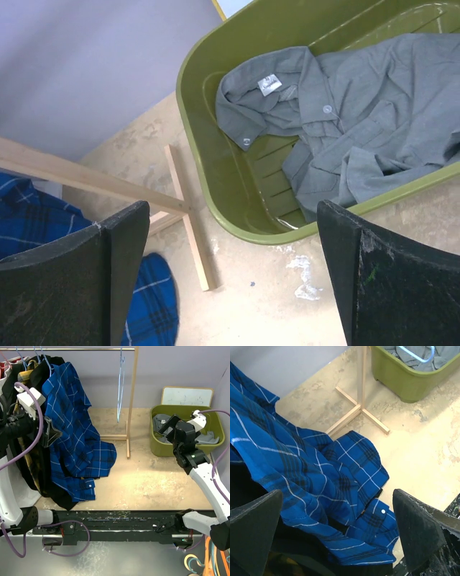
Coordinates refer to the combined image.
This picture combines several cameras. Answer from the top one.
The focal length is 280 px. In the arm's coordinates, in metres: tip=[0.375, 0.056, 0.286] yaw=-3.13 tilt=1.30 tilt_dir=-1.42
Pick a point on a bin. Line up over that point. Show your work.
Bin: at (269, 184)
Where the gripper would land: (290, 236)
Gap right in the picture ≈ -0.065 m
Gap up in the picture ≈ 0.101 m
Picture right, in the arm's axes = (cos(yaw), sin(yaw)) = (cos(-3.13), sin(-3.13)) = (-1.000, -0.012)
Picture up, in the arm's axes = (-sin(yaw), cos(yaw)) = (0.012, -1.000)
Move = gap right * picture right + gap up * picture up = -0.065 * (-1.000, -0.012) + 0.101 * (0.012, -1.000) = (0.066, -0.100) m
New position = tip + move = (0.375, 0.056) + (0.066, -0.100) = (0.441, -0.044) m
Distance to move = sqrt(0.066^2 + (-0.100)^2) = 0.120 m
Lined up before the move (within 0.02 m)? 0.120 >= 0.02, so no
